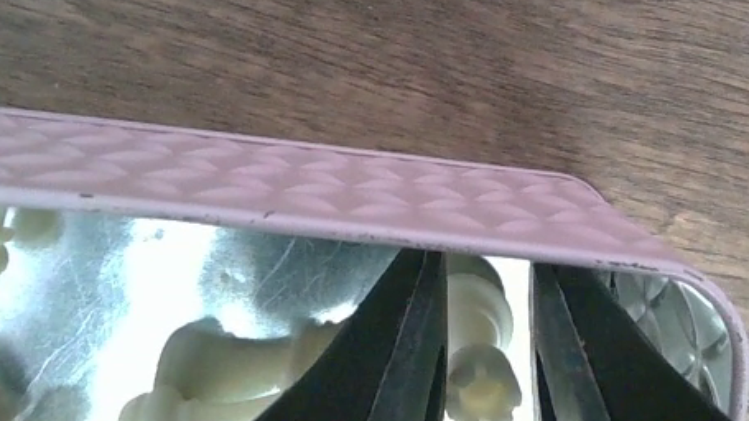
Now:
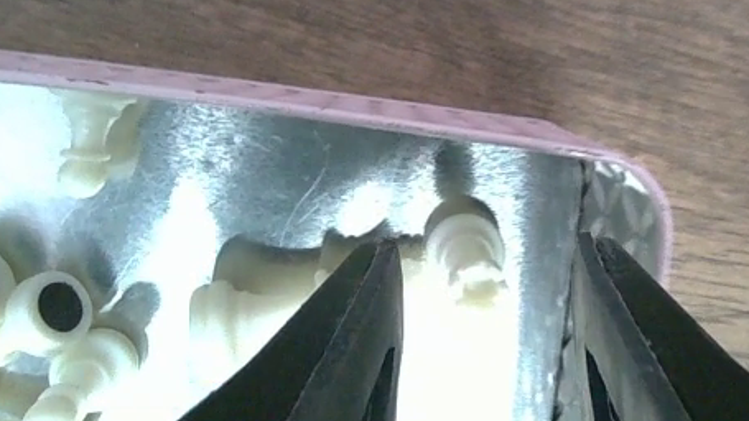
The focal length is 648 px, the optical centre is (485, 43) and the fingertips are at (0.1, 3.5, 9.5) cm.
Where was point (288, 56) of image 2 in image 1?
[249, 98]
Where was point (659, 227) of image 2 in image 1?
[733, 359]
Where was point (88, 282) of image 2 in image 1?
out of view
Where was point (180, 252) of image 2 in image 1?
[112, 349]
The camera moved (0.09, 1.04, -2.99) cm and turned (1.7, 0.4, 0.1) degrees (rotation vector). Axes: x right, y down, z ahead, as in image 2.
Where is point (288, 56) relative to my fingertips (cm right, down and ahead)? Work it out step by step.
Match in image 1: (249, 98)
Lens distortion: small
Corrected for the turn = (249, 98) rotated by (-1.7, -0.4, -0.1) degrees = (243, 118)
Parallax in y = 118 - 56 = 62 px
Pixels from centre = 118 - 43 = 75 px
Depth = (focal length × move down - pixels from centre × move ahead) / parallax = (648 × 1.04 - 75 × (-2.99)) / 62 = (673.92 - (-224.25)) / 62 = 898.17 / 62 = 14.5 cm
Right of the camera = (x - centre x) × depth / focal length = (288 - 485) × 14.5 / 648 = -4.4 cm
Down from the camera = (y - centre y) × depth / focal length = (56 - 43) × 14.5 / 648 = 0.3 cm
Offset = (right, down, depth) - fingertips = (-4.4, 0.3, 14.5) - (0.1, 3.5, 9.5) = (-4.5, -3.2, 5.0) cm
Between the fingers? no
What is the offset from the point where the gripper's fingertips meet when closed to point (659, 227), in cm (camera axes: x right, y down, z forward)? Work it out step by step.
Match in image 1: (733, 359)
Lens distortion: small
Corrected for the turn = (733, 359) rotated by (-1.7, -0.4, -0.1) degrees = (732, 382)
Parallax in y = 382 - 227 = 155 px
Pixels from centre = 382 - 43 = 339 px
Depth = (focal length × move down - pixels from centre × move ahead) / parallax = (648 × 1.04 - 339 × (-2.99)) / 155 = (673.92 - (-1013.61)) / 155 = 1687.53 / 155 = 10.9 cm
Right of the camera = (x - centre x) × depth / focal length = (659 - 485) × 10.9 / 648 = 2.9 cm
Down from the camera = (y - centre y) × depth / focal length = (227 - 43) × 10.9 / 648 = 3.1 cm
Offset = (right, down, depth) - fingertips = (2.9, 3.1, 10.9) - (0.1, 3.5, 9.5) = (2.8, -0.4, 1.4) cm
Between the fingers? maybe
